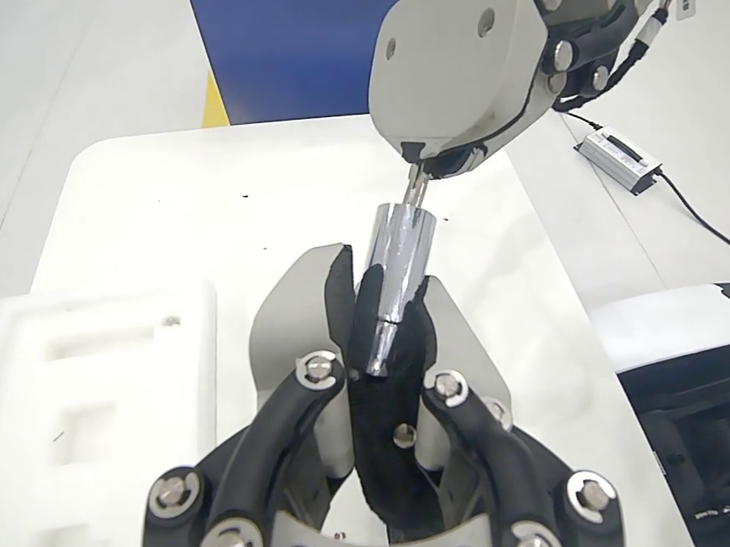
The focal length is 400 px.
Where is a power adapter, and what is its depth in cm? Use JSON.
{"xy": [603, 147], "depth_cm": 143.7}
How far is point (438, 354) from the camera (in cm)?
9.4
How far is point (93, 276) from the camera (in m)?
0.440
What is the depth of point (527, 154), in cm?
151.1
